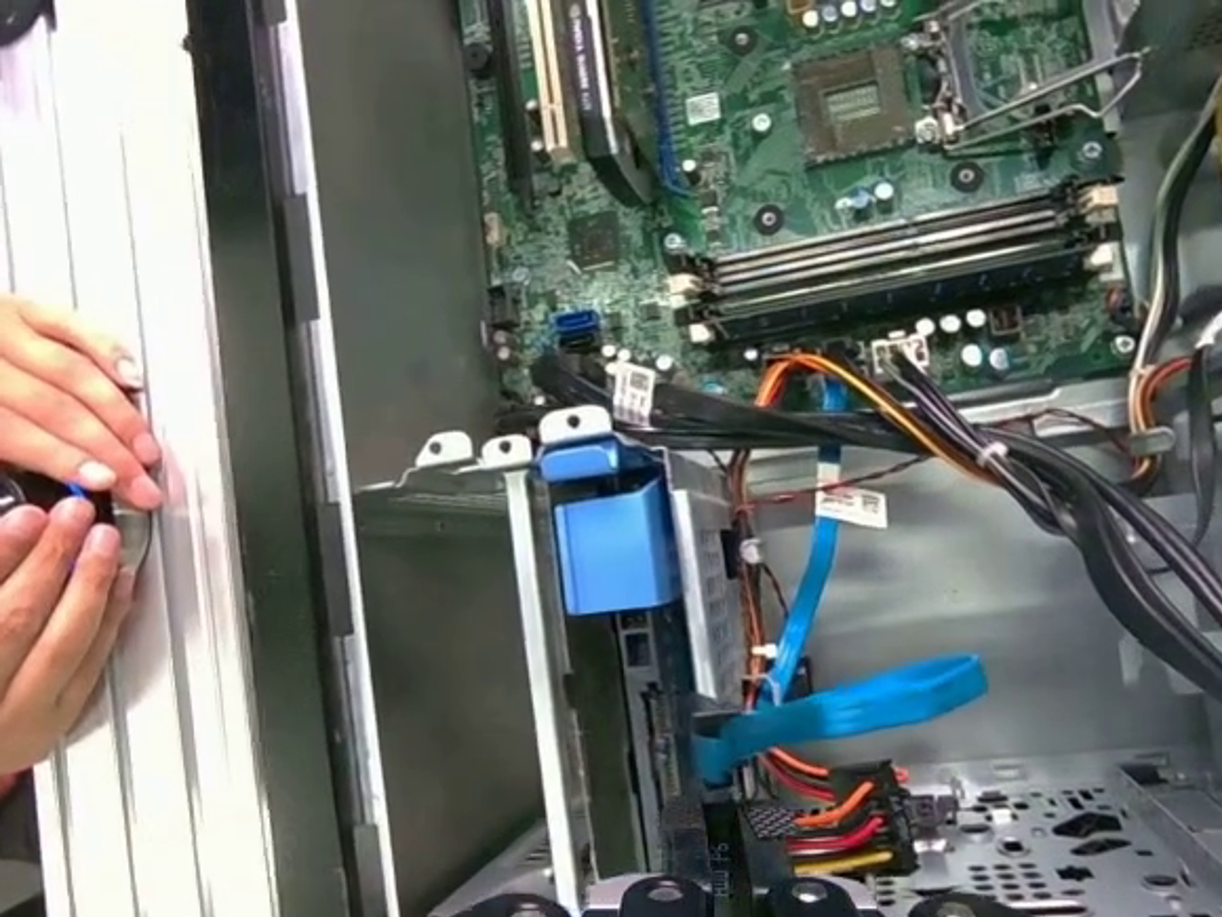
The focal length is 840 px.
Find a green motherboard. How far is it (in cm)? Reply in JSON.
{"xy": [784, 125], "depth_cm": 33.2}
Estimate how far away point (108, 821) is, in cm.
42.1
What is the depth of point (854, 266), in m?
0.32
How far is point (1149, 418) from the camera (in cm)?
28.1
